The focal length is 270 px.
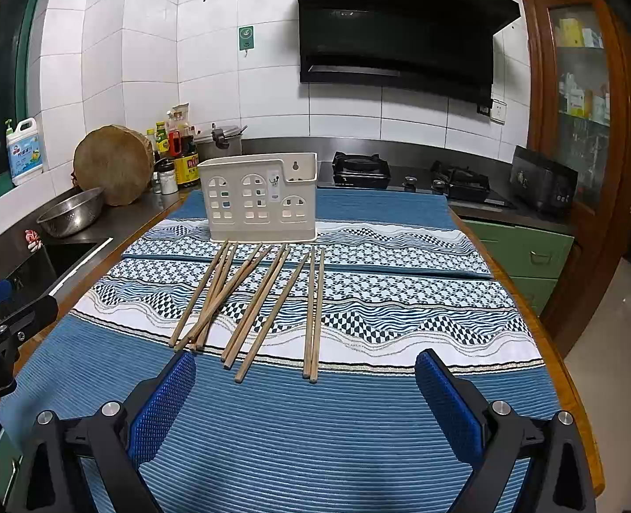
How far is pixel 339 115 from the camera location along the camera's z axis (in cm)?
111.9

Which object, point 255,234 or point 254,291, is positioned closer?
point 254,291

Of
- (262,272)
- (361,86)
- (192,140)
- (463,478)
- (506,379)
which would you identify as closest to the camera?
(463,478)

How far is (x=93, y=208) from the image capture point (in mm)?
631

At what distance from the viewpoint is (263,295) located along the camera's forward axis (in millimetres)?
333

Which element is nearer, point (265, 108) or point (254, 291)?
point (254, 291)

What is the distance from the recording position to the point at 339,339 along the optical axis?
28.0cm

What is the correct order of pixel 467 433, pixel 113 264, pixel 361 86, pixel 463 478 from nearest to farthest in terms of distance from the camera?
pixel 467 433, pixel 463 478, pixel 113 264, pixel 361 86

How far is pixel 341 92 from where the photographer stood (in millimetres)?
1064

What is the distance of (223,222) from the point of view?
0.446m

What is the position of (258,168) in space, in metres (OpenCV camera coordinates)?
(-0.085, -0.135, 0.394)

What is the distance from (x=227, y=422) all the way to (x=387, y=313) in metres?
0.212

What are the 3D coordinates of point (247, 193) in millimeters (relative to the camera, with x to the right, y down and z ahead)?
(-107, -101, 416)

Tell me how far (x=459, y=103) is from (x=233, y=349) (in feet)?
4.506

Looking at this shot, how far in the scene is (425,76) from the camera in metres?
0.937

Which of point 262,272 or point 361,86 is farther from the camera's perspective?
point 361,86

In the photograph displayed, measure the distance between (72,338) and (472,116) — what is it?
62.31 inches

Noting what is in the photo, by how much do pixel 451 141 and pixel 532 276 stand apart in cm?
72.6

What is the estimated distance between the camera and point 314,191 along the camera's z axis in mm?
423

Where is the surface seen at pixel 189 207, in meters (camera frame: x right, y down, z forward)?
(-0.319, -0.130, 0.631)

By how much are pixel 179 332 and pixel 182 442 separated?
0.138 m

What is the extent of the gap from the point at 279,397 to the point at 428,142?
1.283 meters

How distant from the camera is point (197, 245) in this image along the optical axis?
0.455 m
